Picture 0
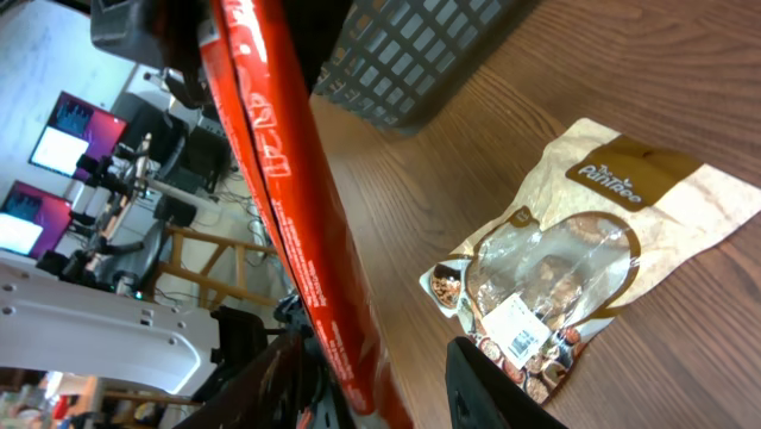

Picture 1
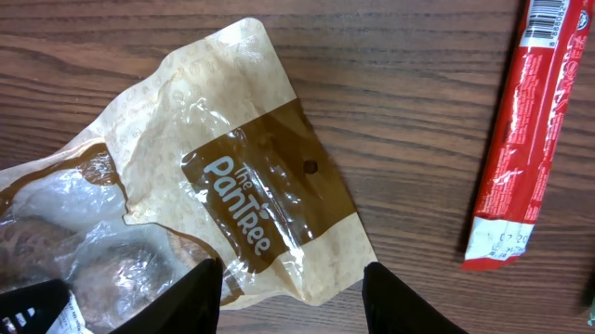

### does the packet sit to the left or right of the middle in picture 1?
left

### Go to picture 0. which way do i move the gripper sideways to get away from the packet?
left

